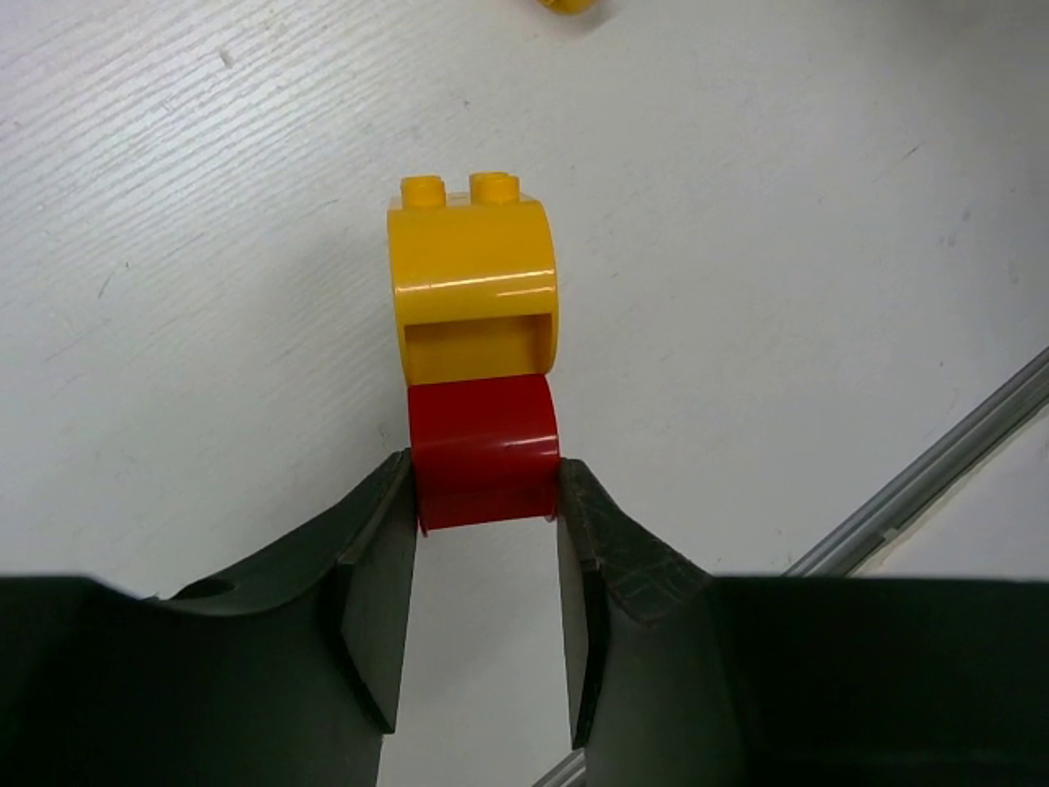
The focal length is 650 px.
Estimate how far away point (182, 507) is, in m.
0.258
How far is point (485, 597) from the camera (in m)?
0.306
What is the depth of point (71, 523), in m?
0.247
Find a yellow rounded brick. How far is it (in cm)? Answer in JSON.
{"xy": [471, 254], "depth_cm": 12.3}
